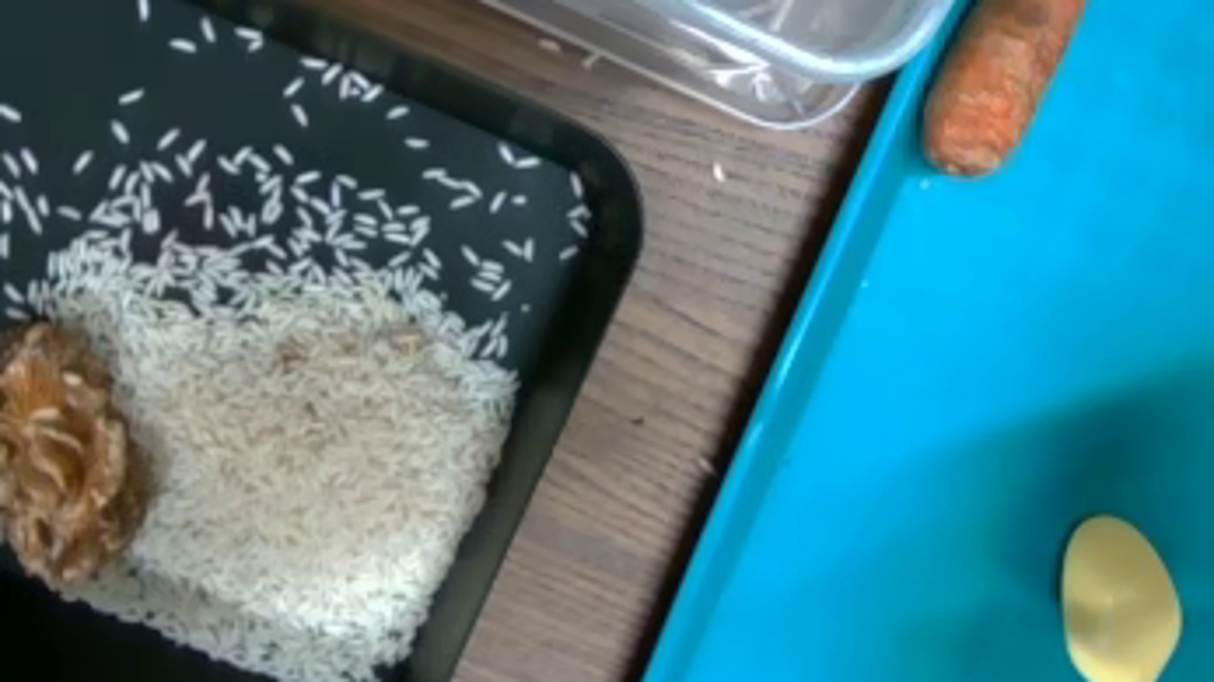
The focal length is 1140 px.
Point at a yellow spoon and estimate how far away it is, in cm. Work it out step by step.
Position in the image: (1117, 585)
Opposite edges: (1063, 623), (1173, 586)
Size in the image = sqrt((1173 - 1063)^2 + (623 - 586)^2) = 116 px
True size: about 3.4 cm
Depth = focal length * true size / size in the image = 1140 * 3.4 / 116 = 33.4 cm
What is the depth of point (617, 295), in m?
0.30
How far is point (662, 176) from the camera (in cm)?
31.1
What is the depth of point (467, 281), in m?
0.31
